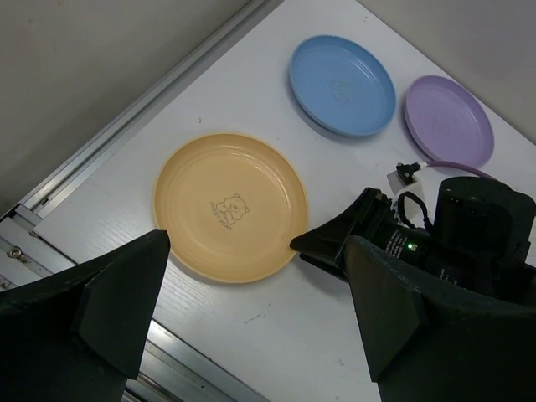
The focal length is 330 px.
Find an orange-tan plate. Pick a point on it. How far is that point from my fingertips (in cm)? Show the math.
Where the fingertips would meet: at (254, 241), depth ≈ 14.9 cm
Orange-tan plate: at (229, 200), depth ≈ 43.1 cm
Forward = object depth - fingertip depth = 43.1 - 14.9 = 28.2 cm
Right of the fingertips ≈ -4.4 cm
Down from the fingertips ≈ -2.1 cm
Straight-line distance = √(forward² + right² + down²) = √(28.2² + (-4.4)² + (-2.1)²) = 28.6 cm
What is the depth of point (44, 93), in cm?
33.7
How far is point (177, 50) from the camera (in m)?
0.51
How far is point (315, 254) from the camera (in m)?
0.38
